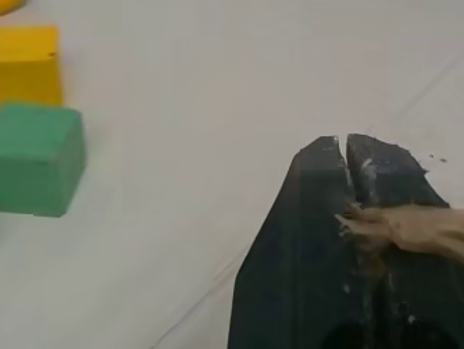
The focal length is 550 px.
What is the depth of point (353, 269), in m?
0.06
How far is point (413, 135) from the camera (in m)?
0.39
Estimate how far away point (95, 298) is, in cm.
25.3
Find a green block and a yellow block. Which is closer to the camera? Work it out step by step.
Green block: at (27, 155), depth ≈ 26.5 cm
Yellow block: at (20, 54), depth ≈ 32.6 cm
Comparison: 26.5 < 32.6
Answer: green block
